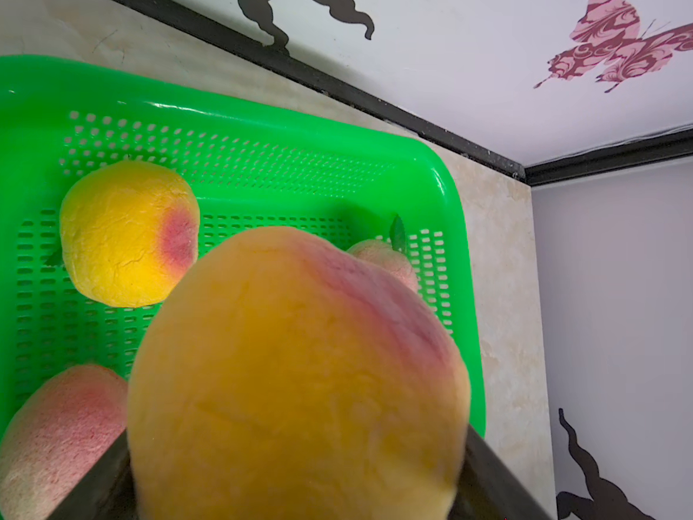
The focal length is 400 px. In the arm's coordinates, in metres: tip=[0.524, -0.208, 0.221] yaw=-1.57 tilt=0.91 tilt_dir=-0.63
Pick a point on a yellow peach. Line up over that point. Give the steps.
Yellow peach: at (297, 411)
Spot straight below the gripper: (291, 448)
Offset right in the image ~ -0.018 m
Offset up in the image ~ 0.014 m
Image right, in the arm's axes = (cos(yaw), sin(yaw)) = (cos(-1.57), sin(-1.57)) = (0.001, -1.000)
Image up, in the arm's axes = (-sin(yaw), cos(yaw)) = (1.000, 0.001)
Move = offset right * image right + offset up * image up = -0.018 * (0.001, -1.000) + 0.014 * (1.000, 0.001) = (0.014, 0.018) m
Goal = tip + move = (0.524, -0.208) + (0.014, 0.018) = (0.538, -0.190) m
Distance to move = sqrt(0.014**2 + 0.018**2) = 0.023 m
Lined up before moving (within 0.02 m)? 0.023 >= 0.02, so no
